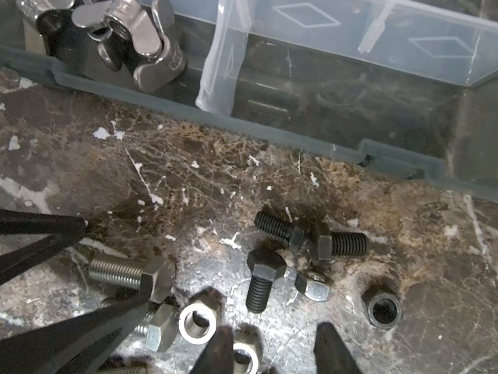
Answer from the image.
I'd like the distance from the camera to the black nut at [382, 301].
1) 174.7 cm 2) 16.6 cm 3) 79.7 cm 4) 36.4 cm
2)

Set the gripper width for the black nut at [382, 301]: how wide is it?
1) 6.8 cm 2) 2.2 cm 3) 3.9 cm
2)

